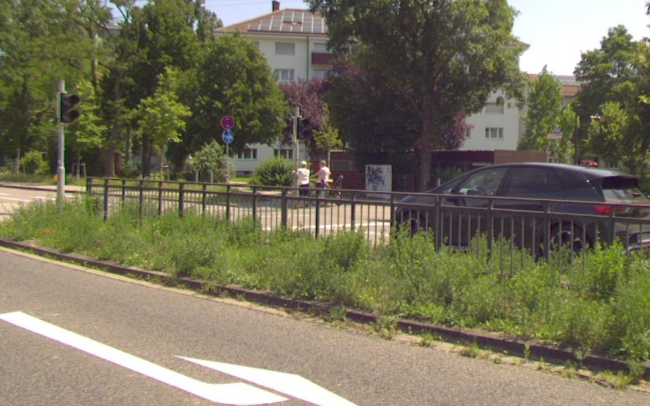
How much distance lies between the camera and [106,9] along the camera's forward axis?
4643 cm

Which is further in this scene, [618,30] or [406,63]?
[618,30]

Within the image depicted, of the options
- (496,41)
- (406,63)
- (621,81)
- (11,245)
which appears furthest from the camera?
(621,81)

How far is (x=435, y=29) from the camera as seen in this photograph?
2519 centimetres

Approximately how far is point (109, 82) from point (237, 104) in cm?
1372

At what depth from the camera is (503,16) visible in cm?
2744

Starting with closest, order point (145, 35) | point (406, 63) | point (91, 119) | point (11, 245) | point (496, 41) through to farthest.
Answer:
point (11, 245)
point (496, 41)
point (406, 63)
point (91, 119)
point (145, 35)

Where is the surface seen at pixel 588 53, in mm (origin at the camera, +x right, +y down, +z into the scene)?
(30638, -16904, 72871)

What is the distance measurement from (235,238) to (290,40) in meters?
60.6

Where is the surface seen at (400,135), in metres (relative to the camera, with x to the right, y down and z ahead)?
(3.39, -2.90, 29.12)

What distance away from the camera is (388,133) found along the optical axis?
93.0 feet

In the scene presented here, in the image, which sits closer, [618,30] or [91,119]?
[91,119]

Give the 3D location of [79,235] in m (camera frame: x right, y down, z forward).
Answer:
(-3.53, 0.44, 10.23)

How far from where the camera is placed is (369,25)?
2622 cm

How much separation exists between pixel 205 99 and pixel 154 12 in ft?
37.2

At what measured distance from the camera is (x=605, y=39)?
7317 cm

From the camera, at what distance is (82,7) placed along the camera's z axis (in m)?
45.4

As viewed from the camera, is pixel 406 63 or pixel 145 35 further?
pixel 145 35

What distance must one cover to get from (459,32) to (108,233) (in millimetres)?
18876

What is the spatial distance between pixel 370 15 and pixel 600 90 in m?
52.2

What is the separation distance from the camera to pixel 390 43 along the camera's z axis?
26.9 metres

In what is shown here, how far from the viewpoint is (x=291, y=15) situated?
70415 millimetres

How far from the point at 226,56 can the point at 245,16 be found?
26.6 m
